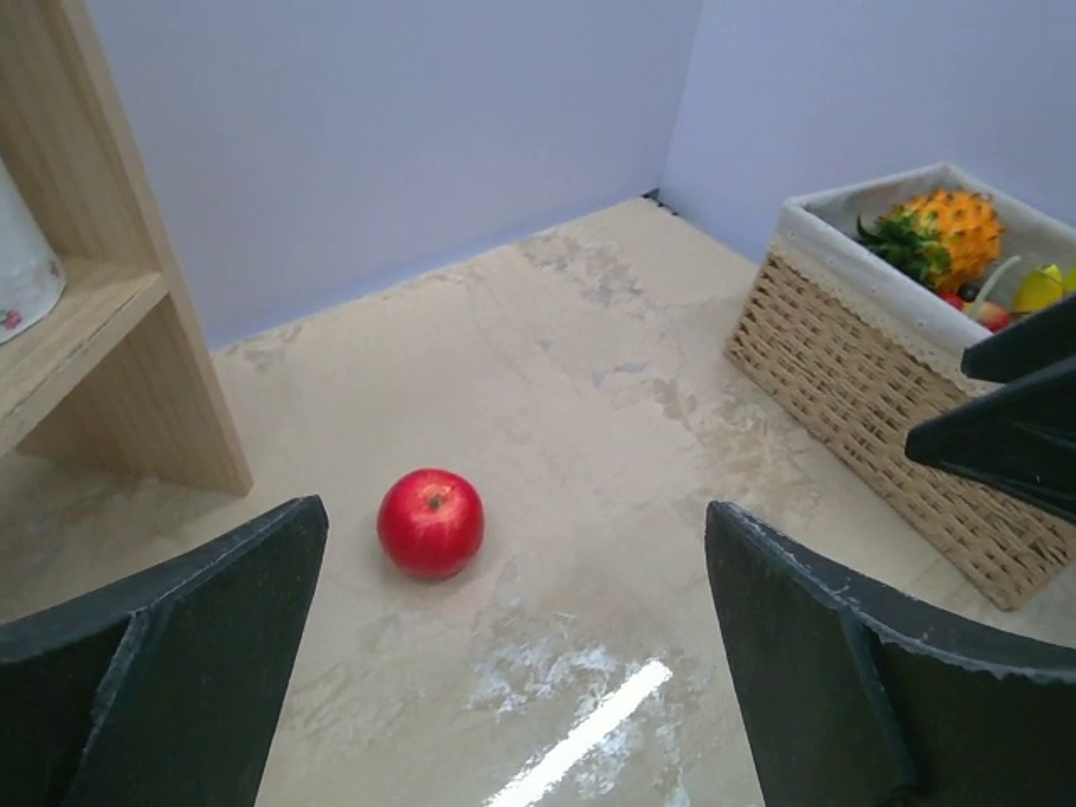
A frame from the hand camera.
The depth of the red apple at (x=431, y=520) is 44.7 centimetres.
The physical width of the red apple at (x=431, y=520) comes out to 7.4 centimetres.
